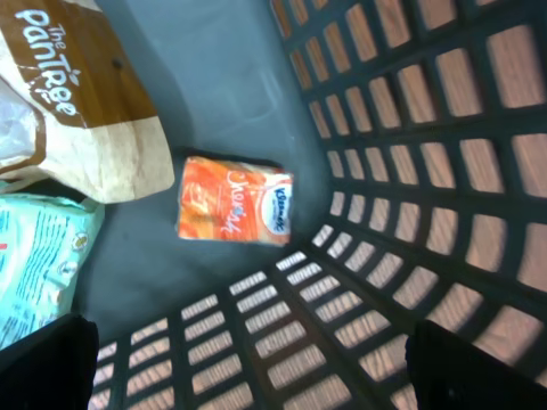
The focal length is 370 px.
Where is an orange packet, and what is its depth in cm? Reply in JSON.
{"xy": [237, 193], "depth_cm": 23.8}
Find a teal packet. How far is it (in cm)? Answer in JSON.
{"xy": [29, 235], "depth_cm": 21.7}
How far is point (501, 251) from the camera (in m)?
0.144
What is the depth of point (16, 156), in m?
0.211
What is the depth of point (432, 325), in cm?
8.8
